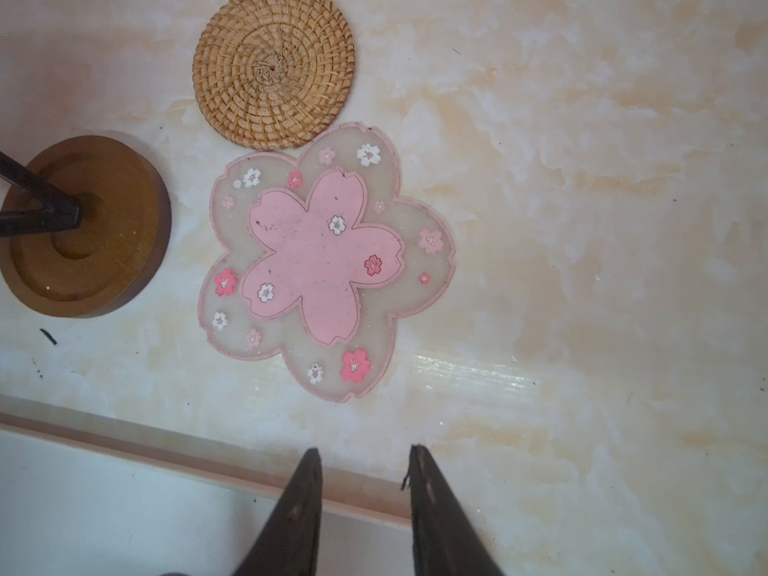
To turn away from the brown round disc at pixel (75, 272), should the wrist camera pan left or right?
right

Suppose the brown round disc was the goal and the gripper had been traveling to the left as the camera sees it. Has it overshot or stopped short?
stopped short

